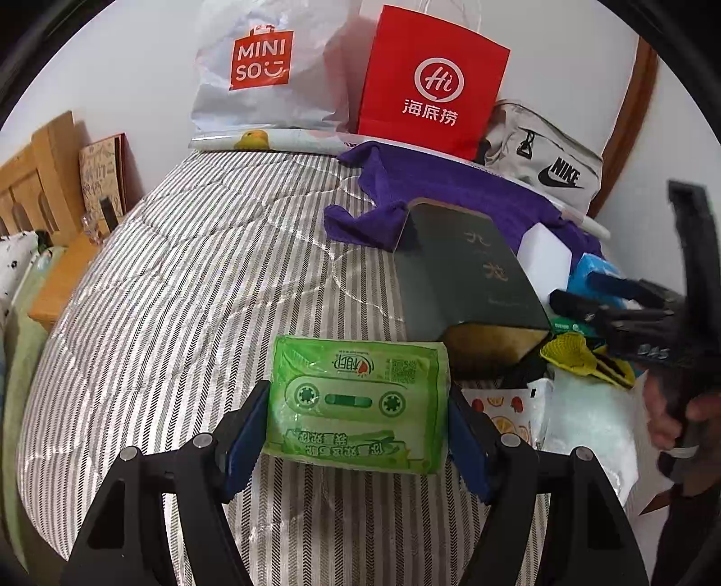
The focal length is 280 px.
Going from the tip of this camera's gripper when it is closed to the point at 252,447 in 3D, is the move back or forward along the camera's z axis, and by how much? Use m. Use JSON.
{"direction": "back", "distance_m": 0.047}

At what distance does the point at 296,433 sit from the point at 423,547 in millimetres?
101

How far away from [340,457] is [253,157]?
0.391m

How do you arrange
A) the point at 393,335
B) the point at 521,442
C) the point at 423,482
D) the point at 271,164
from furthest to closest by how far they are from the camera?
1. the point at 271,164
2. the point at 393,335
3. the point at 423,482
4. the point at 521,442

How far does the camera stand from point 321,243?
0.778 ft

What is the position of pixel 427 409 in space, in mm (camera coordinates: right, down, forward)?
(27, 36, 97)

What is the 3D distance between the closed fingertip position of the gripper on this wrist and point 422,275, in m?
0.078

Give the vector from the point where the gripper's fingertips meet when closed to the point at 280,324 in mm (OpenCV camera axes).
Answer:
(-49, -27, 49)

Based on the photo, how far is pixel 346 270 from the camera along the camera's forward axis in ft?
0.725

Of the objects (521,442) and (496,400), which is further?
(496,400)

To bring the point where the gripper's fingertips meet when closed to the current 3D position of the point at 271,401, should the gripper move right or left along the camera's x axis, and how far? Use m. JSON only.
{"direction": "left", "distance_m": 0.033}

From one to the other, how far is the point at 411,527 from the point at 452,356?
0.330ft

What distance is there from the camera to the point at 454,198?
0.337m

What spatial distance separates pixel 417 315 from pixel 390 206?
98 millimetres

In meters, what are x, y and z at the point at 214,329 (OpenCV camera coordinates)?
(-0.093, 0.011, 0.167)

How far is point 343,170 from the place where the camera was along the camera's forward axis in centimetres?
34.0

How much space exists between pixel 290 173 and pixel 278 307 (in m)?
0.213

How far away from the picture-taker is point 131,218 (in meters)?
0.223

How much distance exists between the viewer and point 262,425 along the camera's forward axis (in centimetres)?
9.5

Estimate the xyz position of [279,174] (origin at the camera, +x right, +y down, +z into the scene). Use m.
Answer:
(-0.096, -0.174, 0.307)

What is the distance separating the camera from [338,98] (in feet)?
1.099

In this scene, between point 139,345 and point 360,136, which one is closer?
point 139,345

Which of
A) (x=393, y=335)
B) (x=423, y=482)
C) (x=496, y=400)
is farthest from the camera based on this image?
(x=393, y=335)

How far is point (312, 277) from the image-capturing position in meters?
0.210

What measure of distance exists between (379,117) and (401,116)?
37 millimetres

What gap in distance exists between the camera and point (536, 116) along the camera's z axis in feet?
1.155
